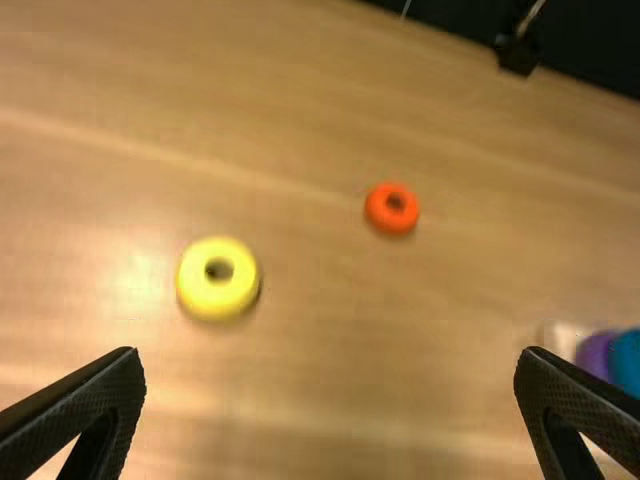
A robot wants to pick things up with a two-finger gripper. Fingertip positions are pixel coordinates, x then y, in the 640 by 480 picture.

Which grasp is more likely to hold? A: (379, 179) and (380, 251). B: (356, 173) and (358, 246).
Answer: A

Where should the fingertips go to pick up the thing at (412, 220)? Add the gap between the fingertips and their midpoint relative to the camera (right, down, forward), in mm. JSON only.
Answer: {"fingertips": [[354, 193], [422, 238]], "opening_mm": 64, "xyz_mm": [51, -17, 308]}

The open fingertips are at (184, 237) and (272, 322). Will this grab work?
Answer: Yes

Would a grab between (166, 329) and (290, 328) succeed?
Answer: No

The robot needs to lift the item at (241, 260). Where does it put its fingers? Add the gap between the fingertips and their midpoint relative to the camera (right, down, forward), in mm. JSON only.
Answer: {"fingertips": [[156, 280], [274, 291]], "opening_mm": 70, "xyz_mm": [-64, 29, 236]}

